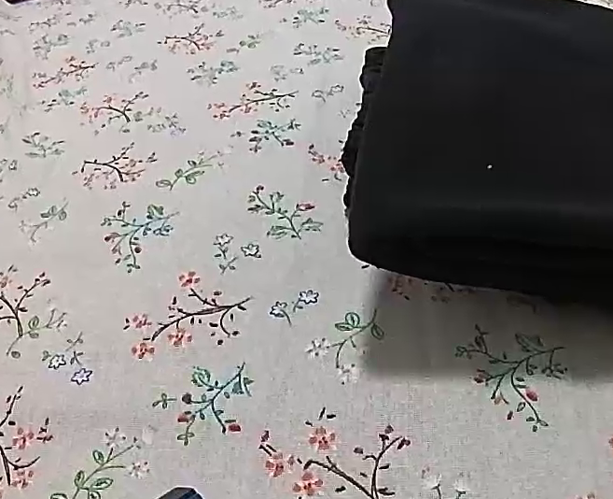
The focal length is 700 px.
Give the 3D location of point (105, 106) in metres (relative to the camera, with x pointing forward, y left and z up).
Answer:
(0.502, 0.152, 0.108)

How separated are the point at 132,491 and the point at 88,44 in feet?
1.565

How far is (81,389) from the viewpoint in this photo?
0.970ft

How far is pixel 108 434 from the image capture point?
10.84 inches

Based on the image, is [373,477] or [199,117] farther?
[199,117]

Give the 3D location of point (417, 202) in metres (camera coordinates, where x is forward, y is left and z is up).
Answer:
(0.253, -0.040, 0.017)

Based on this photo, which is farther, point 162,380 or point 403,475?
point 162,380

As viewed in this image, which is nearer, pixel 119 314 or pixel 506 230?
pixel 506 230

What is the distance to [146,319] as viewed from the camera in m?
0.322

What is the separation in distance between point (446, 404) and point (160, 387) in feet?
0.396

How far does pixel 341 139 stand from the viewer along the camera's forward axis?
1.354 feet

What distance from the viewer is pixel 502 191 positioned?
0.827 feet

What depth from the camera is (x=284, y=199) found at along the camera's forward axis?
37.4 cm

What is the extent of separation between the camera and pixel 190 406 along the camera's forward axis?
0.920 ft

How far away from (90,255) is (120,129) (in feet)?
0.435

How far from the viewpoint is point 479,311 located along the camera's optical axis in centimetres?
29.2

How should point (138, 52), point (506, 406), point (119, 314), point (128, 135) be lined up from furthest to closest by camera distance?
point (138, 52)
point (128, 135)
point (119, 314)
point (506, 406)

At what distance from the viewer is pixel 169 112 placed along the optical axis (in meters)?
0.475

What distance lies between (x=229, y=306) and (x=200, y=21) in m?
0.373

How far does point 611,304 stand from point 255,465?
154 millimetres

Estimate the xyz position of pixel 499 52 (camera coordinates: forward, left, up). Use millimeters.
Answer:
(323, -90, 98)

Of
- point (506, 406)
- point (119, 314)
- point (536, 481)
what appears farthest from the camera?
point (119, 314)

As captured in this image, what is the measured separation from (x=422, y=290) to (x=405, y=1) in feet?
0.559
